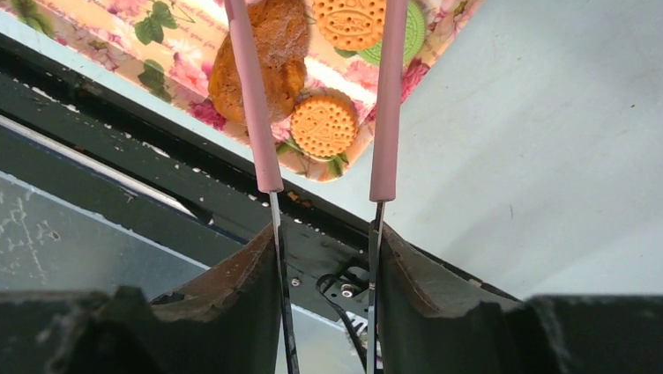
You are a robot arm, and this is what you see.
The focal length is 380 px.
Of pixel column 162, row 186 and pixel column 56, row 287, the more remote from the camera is pixel column 56, row 287.
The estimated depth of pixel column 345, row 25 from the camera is 21.6 centimeters.
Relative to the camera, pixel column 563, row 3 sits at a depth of 21.4 centimeters.
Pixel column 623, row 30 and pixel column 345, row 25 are 16.2 centimeters apart.
